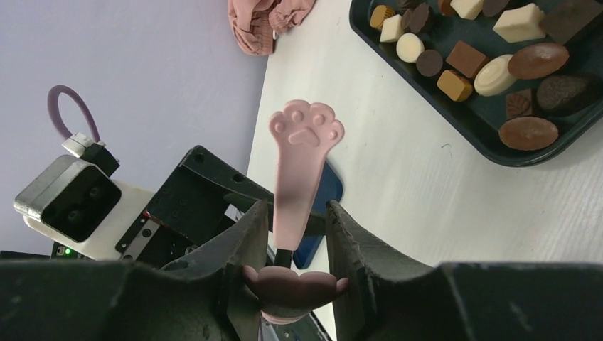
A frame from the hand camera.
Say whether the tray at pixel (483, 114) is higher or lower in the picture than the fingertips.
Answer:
Higher
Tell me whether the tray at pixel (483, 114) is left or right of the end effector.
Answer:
Right
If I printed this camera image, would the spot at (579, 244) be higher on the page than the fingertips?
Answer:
No
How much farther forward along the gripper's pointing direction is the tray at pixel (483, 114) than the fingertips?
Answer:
12.7 cm
